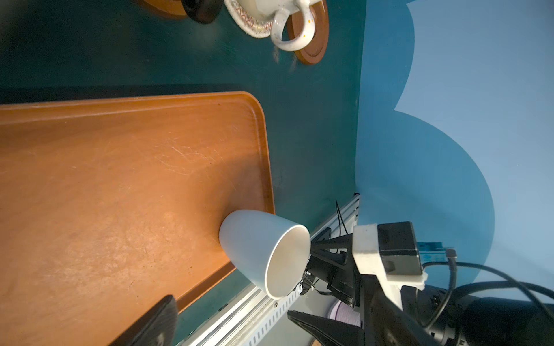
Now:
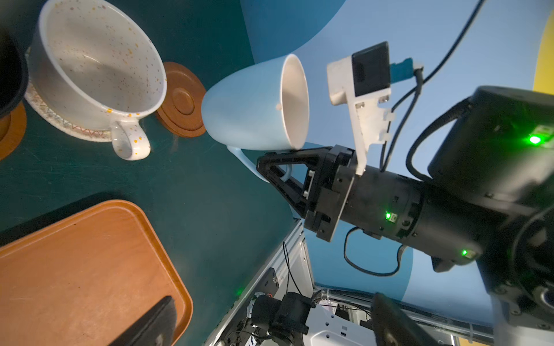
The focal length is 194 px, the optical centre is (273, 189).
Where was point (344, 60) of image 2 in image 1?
moved
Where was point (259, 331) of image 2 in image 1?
[314, 278]
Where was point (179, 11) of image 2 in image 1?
out of view
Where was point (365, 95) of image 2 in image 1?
moved
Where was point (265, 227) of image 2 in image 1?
[333, 185]
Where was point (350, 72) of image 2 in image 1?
moved
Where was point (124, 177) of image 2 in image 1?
[255, 78]
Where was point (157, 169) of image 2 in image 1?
[277, 83]
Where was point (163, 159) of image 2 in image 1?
[282, 75]
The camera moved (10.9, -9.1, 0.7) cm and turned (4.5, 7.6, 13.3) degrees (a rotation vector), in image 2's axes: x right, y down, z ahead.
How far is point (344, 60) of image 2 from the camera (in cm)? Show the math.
Match in image 1: it moved, so can't triangulate
Depth by eye ≈ 15.5 cm
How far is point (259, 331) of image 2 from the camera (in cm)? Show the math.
Match in image 1: (314, 278)
Lens distortion: small, but non-square pixels can throw off triangulation
Depth by eye ≈ 46.0 cm
